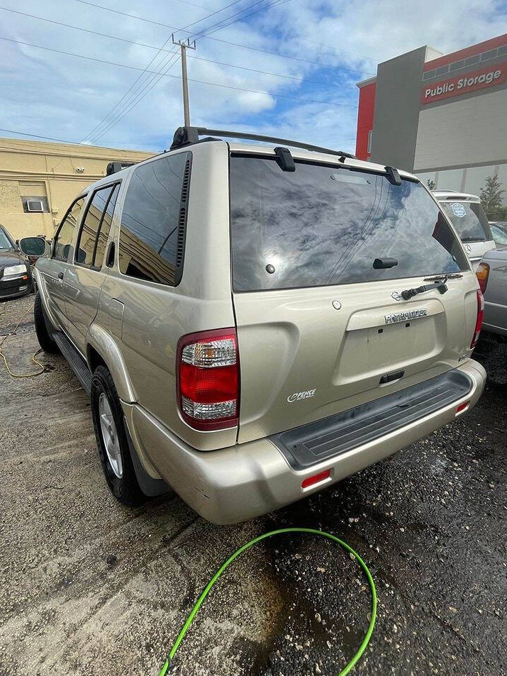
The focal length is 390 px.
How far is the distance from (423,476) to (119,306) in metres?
2.33

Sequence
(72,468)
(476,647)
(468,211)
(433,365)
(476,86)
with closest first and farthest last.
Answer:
(476,647) → (433,365) → (72,468) → (468,211) → (476,86)

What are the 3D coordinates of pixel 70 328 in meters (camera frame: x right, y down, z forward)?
(-1.60, -0.08, 3.45)

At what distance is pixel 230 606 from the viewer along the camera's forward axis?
71.5 inches

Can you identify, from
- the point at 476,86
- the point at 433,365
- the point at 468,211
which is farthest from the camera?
the point at 476,86

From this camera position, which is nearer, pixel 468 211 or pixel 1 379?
pixel 1 379

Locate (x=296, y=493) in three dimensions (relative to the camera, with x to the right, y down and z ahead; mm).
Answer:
(178, 639, 1618)

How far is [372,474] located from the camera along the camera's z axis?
109 inches

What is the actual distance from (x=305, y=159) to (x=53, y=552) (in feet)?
7.94

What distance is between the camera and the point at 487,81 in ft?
60.9

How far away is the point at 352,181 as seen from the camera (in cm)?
210

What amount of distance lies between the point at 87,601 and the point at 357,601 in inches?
49.8

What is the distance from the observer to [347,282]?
6.17 ft

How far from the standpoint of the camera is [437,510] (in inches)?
96.2

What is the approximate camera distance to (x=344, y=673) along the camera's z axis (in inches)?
60.7

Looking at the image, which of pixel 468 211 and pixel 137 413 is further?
pixel 468 211

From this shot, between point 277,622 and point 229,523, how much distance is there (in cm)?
59

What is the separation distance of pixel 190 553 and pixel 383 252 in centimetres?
190

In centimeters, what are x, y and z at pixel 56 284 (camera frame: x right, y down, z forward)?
(-188, -51, 374)

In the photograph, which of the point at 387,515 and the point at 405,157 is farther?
the point at 405,157

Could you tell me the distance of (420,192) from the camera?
2500 mm

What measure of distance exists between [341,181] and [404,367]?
1034 mm

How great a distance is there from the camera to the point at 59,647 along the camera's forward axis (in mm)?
1640
